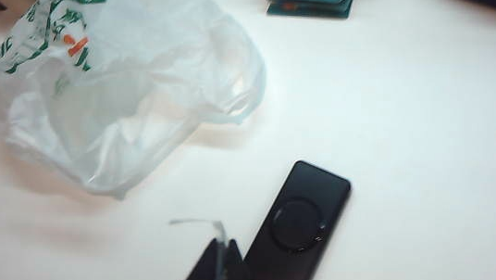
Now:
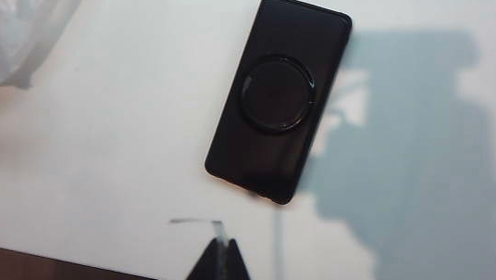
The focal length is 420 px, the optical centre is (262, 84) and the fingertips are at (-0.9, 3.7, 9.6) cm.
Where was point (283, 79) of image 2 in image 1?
[303, 214]
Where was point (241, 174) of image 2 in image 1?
out of view
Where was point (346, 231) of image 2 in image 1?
out of view
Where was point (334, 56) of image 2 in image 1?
[338, 204]
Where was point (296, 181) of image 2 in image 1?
out of view
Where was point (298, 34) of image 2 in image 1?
[316, 187]
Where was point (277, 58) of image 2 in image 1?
[300, 200]
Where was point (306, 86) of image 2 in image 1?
[317, 221]
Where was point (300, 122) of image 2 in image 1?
[309, 246]
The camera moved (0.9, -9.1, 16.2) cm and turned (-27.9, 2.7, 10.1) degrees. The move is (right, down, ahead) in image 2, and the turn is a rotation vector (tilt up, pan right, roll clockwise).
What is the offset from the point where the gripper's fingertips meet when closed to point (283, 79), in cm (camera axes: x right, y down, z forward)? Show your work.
In image 1: (303, 214)
Lens distortion: small
With the camera's turn undone = (303, 214) rotated by (27.9, -2.7, -10.1) degrees = (286, -2)
Shift in y = -2 − 79 = -81 px
Pixels from centre = -2 − 84 = -86 px
Depth = (focal length × move down − pixels from centre × move ahead) / shift = (420 × (-9.1) − (-86) × 16.2) / (-81) = (-3822 − (-1393.2)) / (-81) = -2428.8 / (-81) = 30.0 cm
Right of the camera = (x − centre x) × depth / focal length = (283 − 262) × 30.0 / 420 = 1.5 cm
Down from the camera = (y − centre y) × depth / focal length = (79 − 84) × 30.0 / 420 = -0.4 cm
From the fingertips = (right, down, depth) − fingertips = (1.5, -0.4, 30.0) − (-0.9, 3.7, 9.6) = (2.4, -4.1, 20.4) cm
Between the fingers? no
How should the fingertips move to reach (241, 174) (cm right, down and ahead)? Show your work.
In image 1: out of view, so can't triangulate
Depth by eye ≈ 30.2 cm
Right of the camera = (x − centre x) × depth / focal length = (241 − 262) × 30.2 / 420 = -1.5 cm
Down from the camera = (y − centre y) × depth / focal length = (174 − 84) × 30.2 / 420 = 6.5 cm
From the fingertips = (right, down, depth) − fingertips = (-1.5, 6.5, 30.2) − (-0.9, 3.7, 9.6) = (-0.6, 2.8, 20.6) cm
Between the fingers? no
